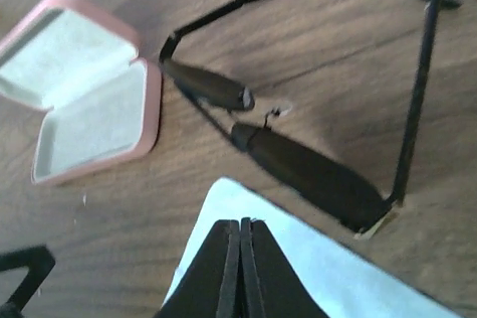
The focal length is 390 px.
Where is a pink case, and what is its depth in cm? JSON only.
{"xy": [68, 63], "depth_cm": 31.6}
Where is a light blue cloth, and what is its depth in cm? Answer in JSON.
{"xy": [370, 303], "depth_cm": 14.6}
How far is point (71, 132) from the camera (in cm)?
34.7
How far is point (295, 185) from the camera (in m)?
0.126
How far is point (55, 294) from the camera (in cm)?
29.5
